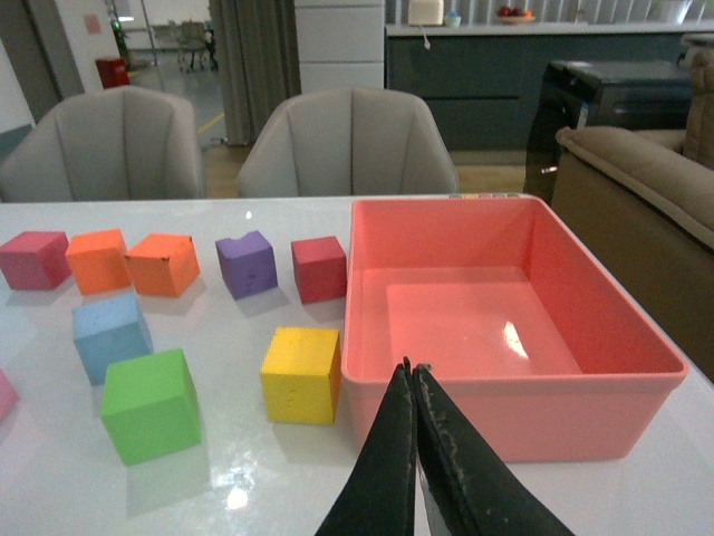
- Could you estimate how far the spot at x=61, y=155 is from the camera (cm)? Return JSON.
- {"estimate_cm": 105.8}
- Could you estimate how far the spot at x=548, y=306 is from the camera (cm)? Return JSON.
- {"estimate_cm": 54.0}
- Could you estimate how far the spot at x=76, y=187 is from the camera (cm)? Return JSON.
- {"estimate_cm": 108.4}
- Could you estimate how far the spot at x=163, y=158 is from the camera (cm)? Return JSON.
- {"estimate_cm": 104.7}
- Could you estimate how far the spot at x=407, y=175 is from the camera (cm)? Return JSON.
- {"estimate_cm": 103.6}
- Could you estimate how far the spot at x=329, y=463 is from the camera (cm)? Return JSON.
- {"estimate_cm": 37.6}
